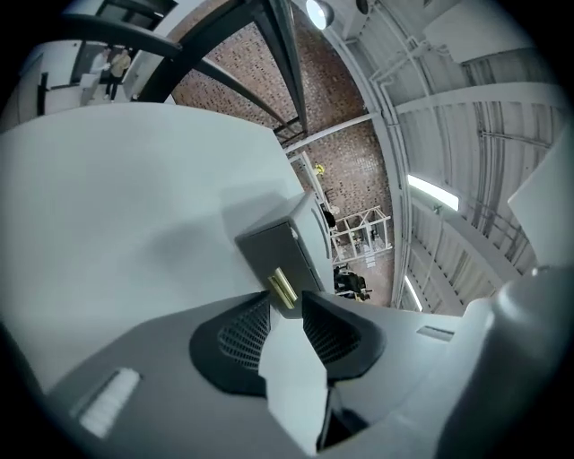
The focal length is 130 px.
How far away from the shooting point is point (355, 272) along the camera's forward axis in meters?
4.18

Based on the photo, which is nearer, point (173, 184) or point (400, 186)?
point (173, 184)

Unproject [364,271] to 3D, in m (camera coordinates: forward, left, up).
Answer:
(4.099, -2.635, -1.456)

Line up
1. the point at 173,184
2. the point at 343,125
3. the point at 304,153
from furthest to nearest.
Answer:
1. the point at 343,125
2. the point at 304,153
3. the point at 173,184

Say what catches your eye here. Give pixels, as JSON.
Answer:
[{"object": "small brass handle", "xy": [282, 286]}]

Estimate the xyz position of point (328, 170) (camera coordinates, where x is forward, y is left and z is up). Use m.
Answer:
(2.800, -0.934, 1.278)

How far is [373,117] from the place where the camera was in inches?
79.78

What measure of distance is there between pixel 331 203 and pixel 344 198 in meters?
0.35

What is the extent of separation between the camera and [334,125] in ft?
7.58

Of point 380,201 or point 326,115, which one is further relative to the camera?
point 380,201

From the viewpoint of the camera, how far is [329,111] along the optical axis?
217.1 centimetres

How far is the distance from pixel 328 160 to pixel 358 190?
0.99m

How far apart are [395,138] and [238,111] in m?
3.30

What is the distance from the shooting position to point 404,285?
151.32 inches

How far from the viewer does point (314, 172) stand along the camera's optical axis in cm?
206.3

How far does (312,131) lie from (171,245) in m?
3.17

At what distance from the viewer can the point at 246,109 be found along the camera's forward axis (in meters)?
2.26

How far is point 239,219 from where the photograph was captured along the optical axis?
5.79 inches
